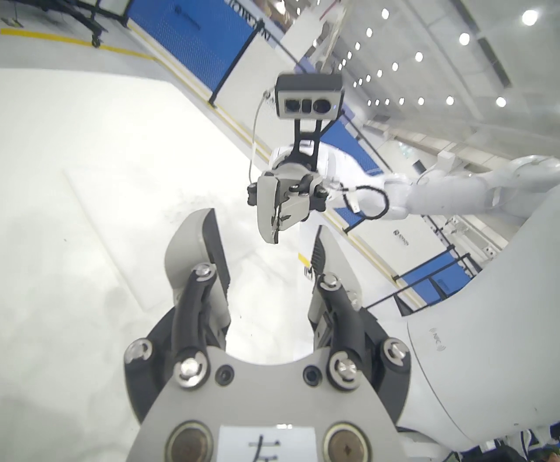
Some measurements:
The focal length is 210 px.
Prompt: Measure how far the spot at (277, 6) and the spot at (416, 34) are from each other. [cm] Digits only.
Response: 314.4

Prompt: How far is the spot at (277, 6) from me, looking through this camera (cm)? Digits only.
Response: 451.6

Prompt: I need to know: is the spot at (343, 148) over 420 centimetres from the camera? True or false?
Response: false

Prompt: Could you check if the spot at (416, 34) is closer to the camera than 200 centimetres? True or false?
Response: false

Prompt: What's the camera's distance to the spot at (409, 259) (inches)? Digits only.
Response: 143.0

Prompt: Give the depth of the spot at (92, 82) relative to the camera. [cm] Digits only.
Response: 35.8

